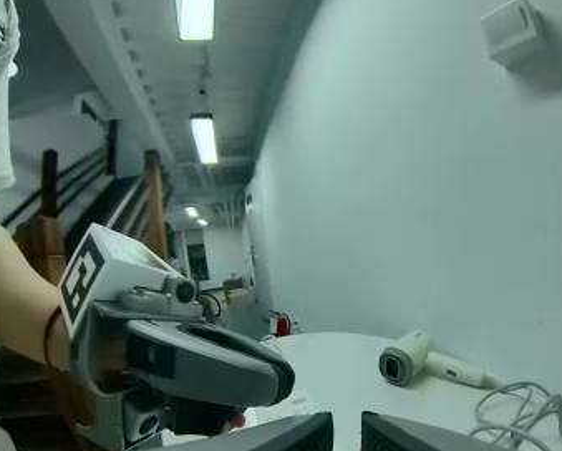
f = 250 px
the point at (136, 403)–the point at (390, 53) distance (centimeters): 81.2
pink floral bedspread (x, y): Can't see any pink floral bedspread.
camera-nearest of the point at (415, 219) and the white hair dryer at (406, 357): white hair dryer at (406, 357)
